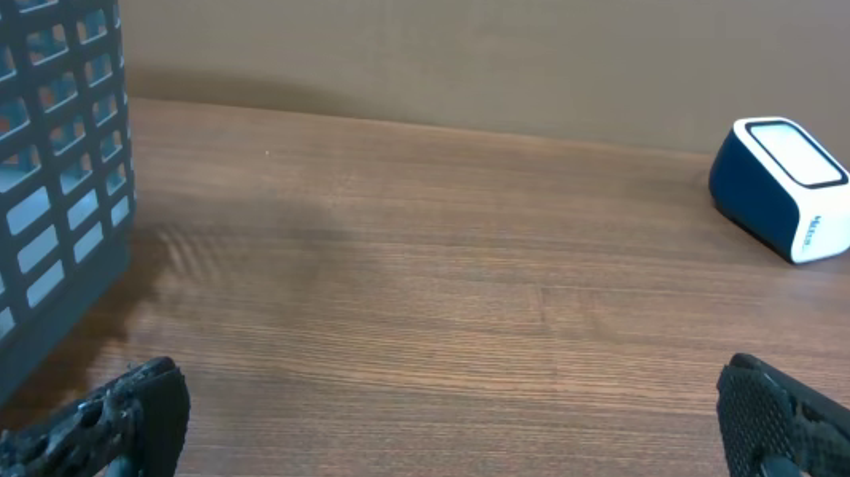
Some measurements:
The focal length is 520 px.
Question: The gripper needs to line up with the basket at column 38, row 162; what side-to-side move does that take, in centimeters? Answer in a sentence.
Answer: I need to move sideways to line up with the basket at column 38, row 162, and the move is 19.9 centimeters left.

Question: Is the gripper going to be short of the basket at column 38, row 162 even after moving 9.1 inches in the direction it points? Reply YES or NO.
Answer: NO

